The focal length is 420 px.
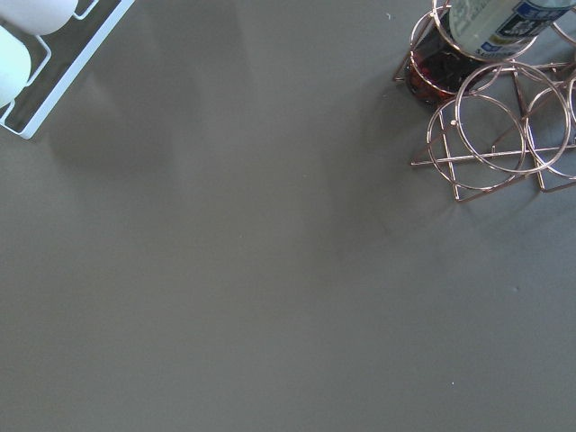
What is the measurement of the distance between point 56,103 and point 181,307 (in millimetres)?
234

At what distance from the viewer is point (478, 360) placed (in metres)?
0.39

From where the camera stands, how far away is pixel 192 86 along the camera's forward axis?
16.40 inches

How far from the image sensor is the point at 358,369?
1.254ft

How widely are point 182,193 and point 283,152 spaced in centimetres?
10.6

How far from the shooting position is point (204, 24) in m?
0.43

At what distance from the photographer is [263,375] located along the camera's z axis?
378 millimetres

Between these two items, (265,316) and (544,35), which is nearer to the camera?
(265,316)

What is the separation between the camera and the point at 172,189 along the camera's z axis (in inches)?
15.78

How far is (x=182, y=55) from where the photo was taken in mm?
421

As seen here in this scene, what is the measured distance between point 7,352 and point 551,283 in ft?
1.67

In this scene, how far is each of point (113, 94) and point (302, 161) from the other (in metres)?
0.20

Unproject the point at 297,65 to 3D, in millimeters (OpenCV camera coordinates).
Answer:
(9, -155, 424)

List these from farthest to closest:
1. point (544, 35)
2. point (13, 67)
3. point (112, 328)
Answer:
point (544, 35)
point (112, 328)
point (13, 67)

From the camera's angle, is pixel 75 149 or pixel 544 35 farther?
pixel 544 35

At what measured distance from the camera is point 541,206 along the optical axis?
0.41 m

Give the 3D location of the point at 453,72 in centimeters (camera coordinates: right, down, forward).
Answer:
(13.8, -12.3, 35.2)

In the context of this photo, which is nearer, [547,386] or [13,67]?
[13,67]

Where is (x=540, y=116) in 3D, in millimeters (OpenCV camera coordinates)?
(259, -105, 428)

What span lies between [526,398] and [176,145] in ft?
1.33

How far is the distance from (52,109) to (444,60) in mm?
366

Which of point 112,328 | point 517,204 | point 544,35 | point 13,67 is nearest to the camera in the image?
point 13,67

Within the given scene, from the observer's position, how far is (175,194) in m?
0.40
